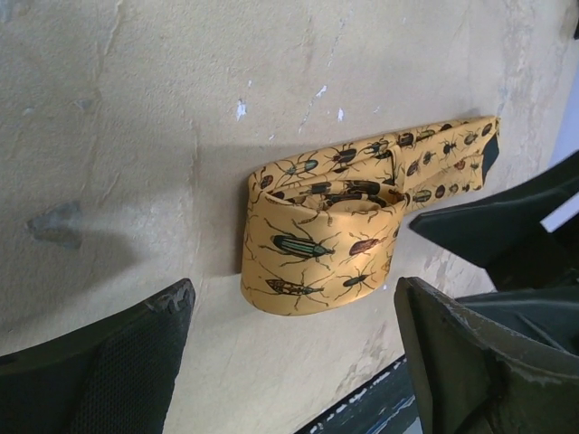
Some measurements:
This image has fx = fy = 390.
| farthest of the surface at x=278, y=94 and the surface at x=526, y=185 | The surface at x=526, y=185. |
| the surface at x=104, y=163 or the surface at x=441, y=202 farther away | The surface at x=441, y=202. |
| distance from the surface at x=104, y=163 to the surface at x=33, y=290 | 4.9 cm. |
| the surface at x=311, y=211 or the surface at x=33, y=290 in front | The surface at x=33, y=290. |
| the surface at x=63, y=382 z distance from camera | 7.6 cm. |
